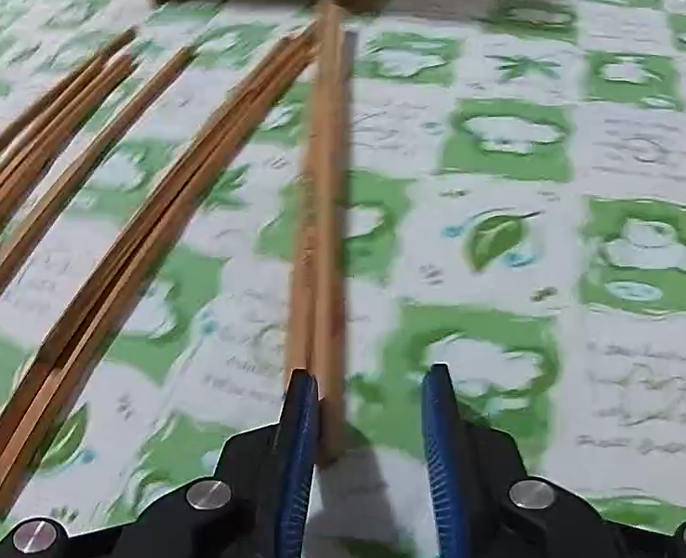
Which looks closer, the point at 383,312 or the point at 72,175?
the point at 383,312

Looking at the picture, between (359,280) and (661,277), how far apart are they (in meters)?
0.086

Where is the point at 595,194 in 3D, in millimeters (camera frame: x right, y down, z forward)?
(79, -26, 165)

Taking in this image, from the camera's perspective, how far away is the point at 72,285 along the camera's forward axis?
0.171 meters

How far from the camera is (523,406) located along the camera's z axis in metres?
0.128

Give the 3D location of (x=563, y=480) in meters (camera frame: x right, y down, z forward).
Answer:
(0.048, 0.045, 0.115)

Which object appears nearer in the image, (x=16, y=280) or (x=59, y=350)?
(x=59, y=350)

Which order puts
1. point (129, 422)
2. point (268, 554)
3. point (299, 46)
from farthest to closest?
point (299, 46)
point (129, 422)
point (268, 554)

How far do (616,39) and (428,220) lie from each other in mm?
142

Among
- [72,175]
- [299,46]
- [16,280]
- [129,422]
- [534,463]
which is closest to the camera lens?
[534,463]

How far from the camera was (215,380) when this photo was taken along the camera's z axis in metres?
0.144

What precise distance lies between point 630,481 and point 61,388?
14.6 centimetres

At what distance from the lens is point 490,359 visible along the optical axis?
13.7 centimetres

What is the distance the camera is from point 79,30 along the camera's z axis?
0.300 metres

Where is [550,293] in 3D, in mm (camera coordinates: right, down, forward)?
(55, 4, 146)

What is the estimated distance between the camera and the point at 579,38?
22.4cm

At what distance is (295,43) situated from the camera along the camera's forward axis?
0.240 metres

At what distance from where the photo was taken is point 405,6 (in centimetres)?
26.1

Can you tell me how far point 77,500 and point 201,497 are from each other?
0.238 ft

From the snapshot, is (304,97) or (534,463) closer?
(534,463)

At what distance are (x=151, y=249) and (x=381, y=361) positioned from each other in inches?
3.24

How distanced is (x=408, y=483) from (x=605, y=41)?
208mm

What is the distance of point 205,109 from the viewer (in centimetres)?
22.3
